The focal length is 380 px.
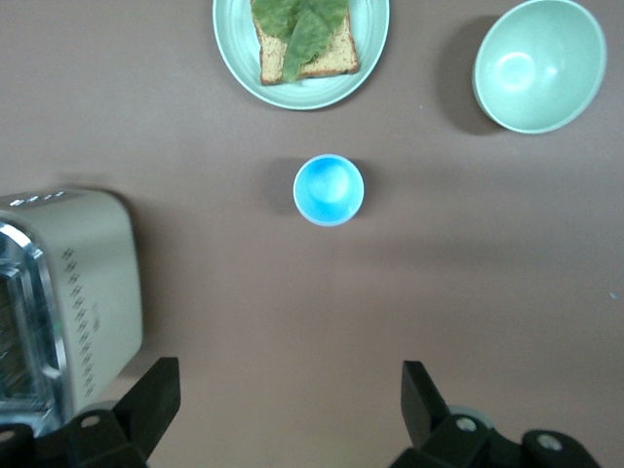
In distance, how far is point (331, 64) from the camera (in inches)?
17.13

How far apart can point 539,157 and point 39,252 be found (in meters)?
0.567

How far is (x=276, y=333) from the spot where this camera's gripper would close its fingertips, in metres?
0.397

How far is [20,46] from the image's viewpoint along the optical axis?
461 mm

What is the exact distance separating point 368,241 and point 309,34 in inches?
10.26

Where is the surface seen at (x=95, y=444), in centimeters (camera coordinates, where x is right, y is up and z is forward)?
(-5.5, -5.1, 9.3)

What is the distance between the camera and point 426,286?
526 millimetres

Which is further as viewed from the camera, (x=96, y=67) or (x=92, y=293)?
(x=96, y=67)

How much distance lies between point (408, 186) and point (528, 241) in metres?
0.182

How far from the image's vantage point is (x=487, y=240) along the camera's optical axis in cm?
50.7

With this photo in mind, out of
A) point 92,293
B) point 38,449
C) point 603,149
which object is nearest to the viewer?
point 38,449

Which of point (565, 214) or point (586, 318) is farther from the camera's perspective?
point (586, 318)

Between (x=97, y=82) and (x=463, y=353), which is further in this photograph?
(x=463, y=353)

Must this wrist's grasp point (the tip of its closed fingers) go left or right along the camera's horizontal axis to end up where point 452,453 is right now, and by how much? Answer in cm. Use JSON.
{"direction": "right", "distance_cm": 4.4}

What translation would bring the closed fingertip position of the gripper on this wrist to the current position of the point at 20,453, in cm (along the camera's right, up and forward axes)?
(-6.4, 0.8, -6.9)

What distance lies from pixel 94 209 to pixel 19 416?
0.229m

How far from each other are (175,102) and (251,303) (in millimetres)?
285

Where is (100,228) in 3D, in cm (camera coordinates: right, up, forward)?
(-24.7, 1.1, 43.2)

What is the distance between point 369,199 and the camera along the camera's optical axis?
0.498 meters

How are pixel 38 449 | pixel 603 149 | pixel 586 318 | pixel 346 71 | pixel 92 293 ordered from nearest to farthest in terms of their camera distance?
pixel 38 449 < pixel 92 293 < pixel 346 71 < pixel 603 149 < pixel 586 318

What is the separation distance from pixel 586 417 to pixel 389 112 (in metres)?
0.548

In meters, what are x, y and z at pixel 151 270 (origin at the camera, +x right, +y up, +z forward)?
(-0.231, -0.046, 0.531)

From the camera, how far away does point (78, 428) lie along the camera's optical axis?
101 mm

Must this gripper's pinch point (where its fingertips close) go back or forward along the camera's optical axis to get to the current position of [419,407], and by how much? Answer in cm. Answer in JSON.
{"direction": "back", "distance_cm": 4.1}

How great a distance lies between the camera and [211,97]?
471 millimetres

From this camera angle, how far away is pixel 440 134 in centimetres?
47.4

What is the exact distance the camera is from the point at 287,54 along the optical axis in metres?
0.419
